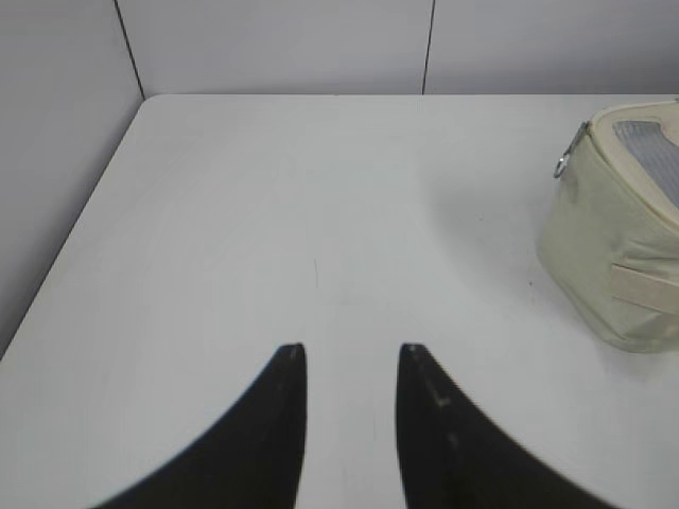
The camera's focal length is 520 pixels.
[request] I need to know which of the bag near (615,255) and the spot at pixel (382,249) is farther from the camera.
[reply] spot at pixel (382,249)
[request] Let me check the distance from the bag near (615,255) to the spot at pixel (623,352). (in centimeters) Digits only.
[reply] 10.0
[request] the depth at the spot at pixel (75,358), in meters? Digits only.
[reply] 0.400
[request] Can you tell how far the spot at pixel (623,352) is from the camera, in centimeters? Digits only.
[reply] 41.1
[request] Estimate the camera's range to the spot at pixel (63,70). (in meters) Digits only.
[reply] 0.503
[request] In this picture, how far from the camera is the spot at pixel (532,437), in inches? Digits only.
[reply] 14.3
